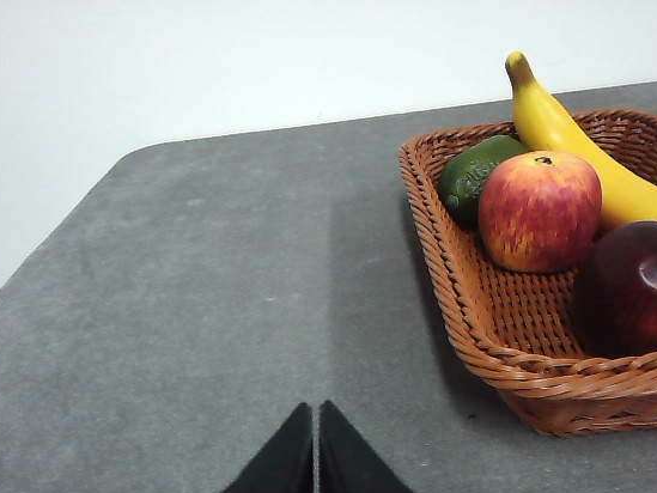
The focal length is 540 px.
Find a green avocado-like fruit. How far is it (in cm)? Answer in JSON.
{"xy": [466, 172], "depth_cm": 37.7}
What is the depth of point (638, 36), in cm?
64.9
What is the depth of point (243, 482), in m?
0.087
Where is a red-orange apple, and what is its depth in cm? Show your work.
Position in the image: (540, 202)
Endpoints: (540, 151), (540, 272)
Size in pixels = 272 - 151 = 121 px
True size ≈ 7.3 cm
Distance from the camera = focal length × true size / size in pixels = 540 × 7.3 / 121 = 32.6 cm
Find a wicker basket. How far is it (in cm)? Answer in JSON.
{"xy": [508, 322], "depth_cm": 30.7}
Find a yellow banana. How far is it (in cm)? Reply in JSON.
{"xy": [545, 126], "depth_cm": 38.2}
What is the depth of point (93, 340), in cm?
36.2
